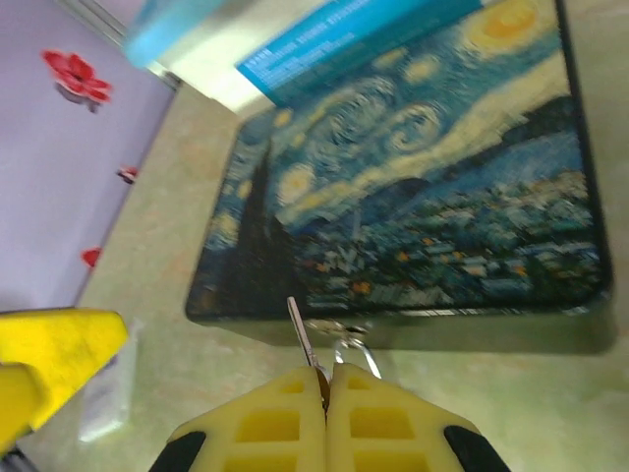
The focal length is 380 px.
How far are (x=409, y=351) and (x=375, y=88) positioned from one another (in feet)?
0.558

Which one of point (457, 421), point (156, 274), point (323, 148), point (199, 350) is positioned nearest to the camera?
point (457, 421)

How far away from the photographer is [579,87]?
6.41 inches

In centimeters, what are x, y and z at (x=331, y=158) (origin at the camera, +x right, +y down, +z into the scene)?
(0.9, -4.9, 23.9)

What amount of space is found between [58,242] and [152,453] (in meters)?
0.468

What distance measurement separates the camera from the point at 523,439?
0.626 feet

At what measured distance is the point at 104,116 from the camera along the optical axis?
72.6cm

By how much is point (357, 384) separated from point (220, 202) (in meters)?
0.243

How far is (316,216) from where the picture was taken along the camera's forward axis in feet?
0.741

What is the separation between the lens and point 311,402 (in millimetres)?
72

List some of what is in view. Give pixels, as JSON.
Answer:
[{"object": "key", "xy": [302, 329]}, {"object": "shackle", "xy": [356, 352]}]

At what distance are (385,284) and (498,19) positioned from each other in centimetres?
15.6

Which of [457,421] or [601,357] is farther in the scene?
[601,357]

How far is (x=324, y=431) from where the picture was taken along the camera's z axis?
6.3cm

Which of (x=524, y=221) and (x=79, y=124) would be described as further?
(x=79, y=124)

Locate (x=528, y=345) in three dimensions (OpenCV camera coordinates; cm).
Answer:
(10.4, 5.4, 18.8)

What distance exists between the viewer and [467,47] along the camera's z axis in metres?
0.209

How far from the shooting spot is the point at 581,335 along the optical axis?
0.515ft
